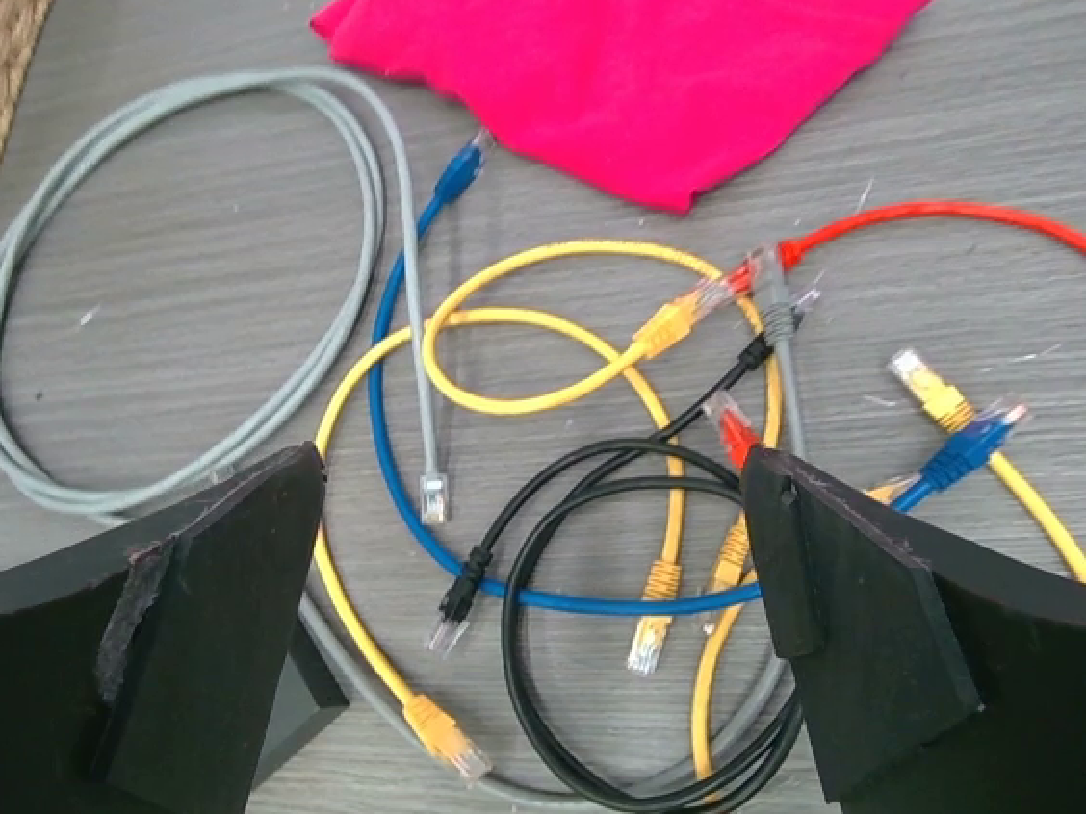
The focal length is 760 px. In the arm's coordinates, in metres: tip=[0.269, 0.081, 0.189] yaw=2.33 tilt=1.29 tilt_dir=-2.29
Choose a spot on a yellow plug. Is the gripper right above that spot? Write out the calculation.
Yellow plug: at (434, 726)
Where the gripper would land: (657, 583)
Gap right in the picture ≈ -0.085 m
Gap up in the picture ≈ -0.052 m
Picture right, in the arm's axes = (cos(yaw), sin(yaw)) = (cos(2.33), sin(2.33)) = (-0.688, 0.725)
Picture up, in the arm's axes = (-sin(yaw), cos(yaw)) = (-0.725, -0.688)
Move = gap right * picture right + gap up * picture up = -0.085 * (-0.688, 0.725) + (-0.052) * (-0.725, -0.688) = (0.096, -0.026) m
Goal = tip + move = (0.269, 0.081) + (0.096, -0.026) = (0.365, 0.055) m
Distance to move = sqrt(0.096^2 + (-0.026)^2) = 0.099 m
Lined up (within 0.02 m)? 0.099 >= 0.02, so no
